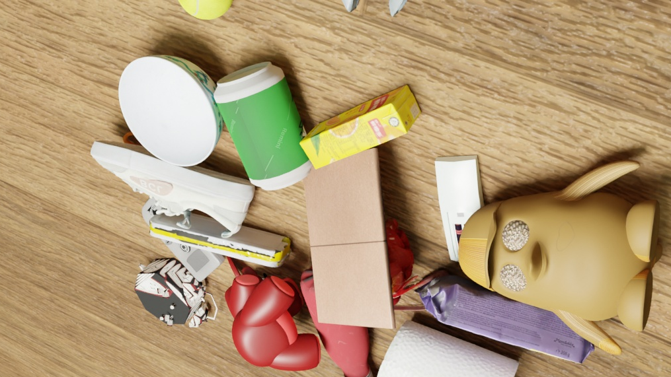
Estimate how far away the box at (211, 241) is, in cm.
88.7
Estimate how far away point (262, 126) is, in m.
0.701
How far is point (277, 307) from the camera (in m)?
0.845
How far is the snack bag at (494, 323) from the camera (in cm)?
73.2
